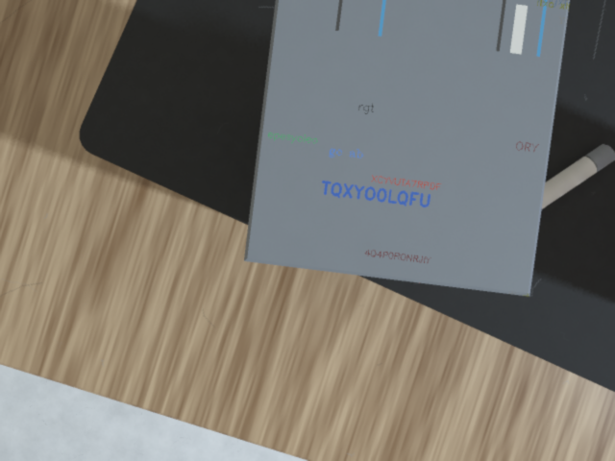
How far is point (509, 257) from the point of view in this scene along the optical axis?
14.4cm

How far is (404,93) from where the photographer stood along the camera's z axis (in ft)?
0.467

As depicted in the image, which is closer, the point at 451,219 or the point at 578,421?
the point at 451,219

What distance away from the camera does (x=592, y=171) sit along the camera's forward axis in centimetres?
33.2

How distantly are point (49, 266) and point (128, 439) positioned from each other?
1000mm

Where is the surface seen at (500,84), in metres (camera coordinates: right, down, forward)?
(0.046, -0.035, 0.142)

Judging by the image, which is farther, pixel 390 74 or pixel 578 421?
pixel 578 421

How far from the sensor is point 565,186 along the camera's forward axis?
1.089ft

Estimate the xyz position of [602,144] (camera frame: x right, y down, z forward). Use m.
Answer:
(0.167, -0.049, 0.337)

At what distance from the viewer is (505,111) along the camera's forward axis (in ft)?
0.468

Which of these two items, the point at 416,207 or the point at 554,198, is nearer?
the point at 416,207

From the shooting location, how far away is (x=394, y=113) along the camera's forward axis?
0.467 ft

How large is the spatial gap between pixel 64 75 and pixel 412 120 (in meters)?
0.263

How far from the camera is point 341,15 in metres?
0.142

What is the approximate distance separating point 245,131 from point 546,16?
0.219 meters

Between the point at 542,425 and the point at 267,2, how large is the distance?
0.957 ft

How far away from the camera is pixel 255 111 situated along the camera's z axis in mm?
340
